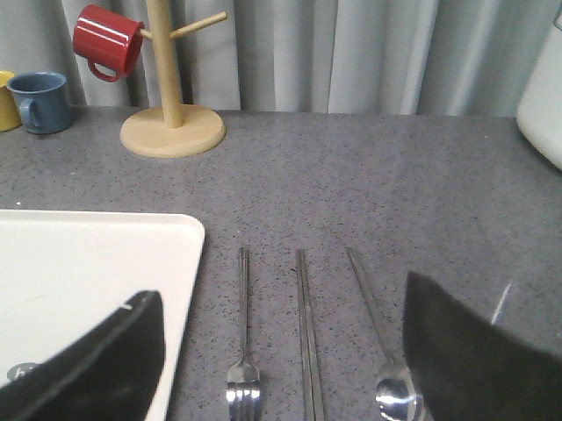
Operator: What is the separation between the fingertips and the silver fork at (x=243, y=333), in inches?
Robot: About 10.4 in from the silver fork at (x=243, y=333).
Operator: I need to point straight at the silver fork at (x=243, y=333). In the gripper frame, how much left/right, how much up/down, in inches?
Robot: Go 1.3 in to the left and 6.4 in down.
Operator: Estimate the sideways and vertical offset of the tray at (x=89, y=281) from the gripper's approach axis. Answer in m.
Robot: The alignment correction needed for the tray at (x=89, y=281) in the gripper's own frame is 0.182 m to the left and 0.142 m down.
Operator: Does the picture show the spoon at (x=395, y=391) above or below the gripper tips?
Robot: The spoon at (x=395, y=391) appears below the gripper tips in the picture.
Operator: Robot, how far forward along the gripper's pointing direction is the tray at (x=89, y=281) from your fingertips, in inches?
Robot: About 10.0 in, forward only.
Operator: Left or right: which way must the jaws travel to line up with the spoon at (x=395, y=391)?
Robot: It's right for the spoon at (x=395, y=391).
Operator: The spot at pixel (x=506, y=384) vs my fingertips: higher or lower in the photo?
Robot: In the photo, the spot at pixel (x=506, y=384) appears lower than the fingertips.
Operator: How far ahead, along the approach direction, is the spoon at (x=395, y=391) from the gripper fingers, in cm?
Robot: The spoon at (x=395, y=391) is 16.0 cm ahead.
